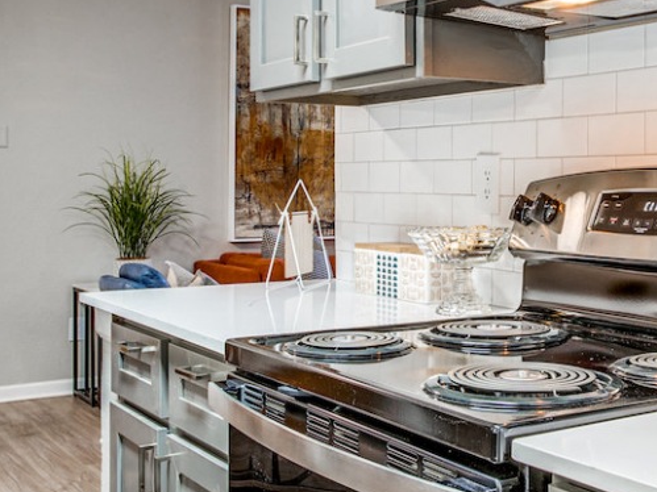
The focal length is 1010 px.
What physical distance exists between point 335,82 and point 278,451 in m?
1.04

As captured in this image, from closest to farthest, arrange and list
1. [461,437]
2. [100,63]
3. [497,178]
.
[461,437]
[497,178]
[100,63]

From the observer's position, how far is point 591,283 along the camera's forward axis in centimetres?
185

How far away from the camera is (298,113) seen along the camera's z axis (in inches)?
255

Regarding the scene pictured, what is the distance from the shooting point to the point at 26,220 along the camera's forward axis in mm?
5872

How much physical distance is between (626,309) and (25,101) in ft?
15.3

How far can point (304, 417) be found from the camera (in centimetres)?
152

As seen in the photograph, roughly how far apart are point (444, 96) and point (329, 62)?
0.32 m

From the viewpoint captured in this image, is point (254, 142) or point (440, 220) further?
point (254, 142)

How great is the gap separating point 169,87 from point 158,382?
4.19 metres

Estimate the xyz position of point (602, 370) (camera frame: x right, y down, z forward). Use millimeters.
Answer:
(403, 184, 1444)

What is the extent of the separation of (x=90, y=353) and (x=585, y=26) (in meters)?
4.28

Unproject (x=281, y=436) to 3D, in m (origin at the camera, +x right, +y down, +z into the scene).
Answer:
(-0.06, 0.28, 1.55)

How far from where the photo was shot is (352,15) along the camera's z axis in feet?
7.30

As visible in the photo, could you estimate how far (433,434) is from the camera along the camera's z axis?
4.04ft

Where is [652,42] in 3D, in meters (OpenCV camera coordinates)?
(0.62, -0.39, 1.83)

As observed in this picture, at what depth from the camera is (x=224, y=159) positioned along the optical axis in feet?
20.8

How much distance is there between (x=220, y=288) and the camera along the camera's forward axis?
2.93m

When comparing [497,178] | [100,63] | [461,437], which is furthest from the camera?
[100,63]

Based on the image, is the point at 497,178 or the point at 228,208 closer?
the point at 497,178

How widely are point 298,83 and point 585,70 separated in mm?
751

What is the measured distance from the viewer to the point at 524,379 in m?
1.32
